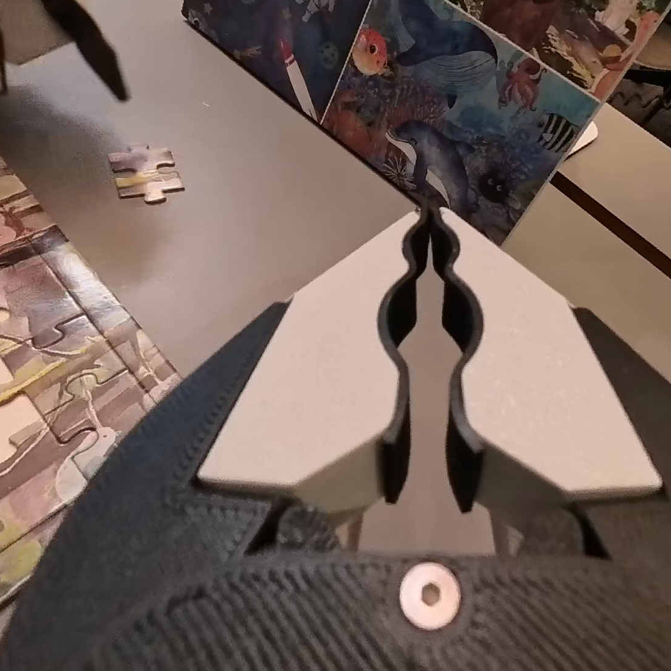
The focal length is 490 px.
how far away is pixel (301, 89) from the camera in this shot
32.7cm
How far back from the lens is pixel (361, 225)?
29.2cm
which is deeper the grey table at (253, 227) or pixel (314, 307)
the grey table at (253, 227)
Between pixel (385, 281) and pixel (354, 174), which is at greater depth?
pixel (354, 174)
